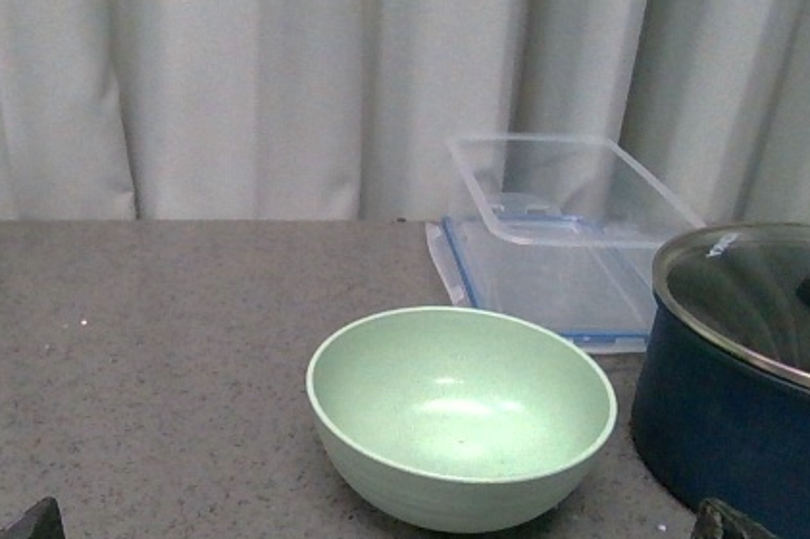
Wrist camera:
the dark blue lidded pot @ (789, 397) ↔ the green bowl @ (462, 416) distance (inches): 6
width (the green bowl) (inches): 5
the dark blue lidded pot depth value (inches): 12
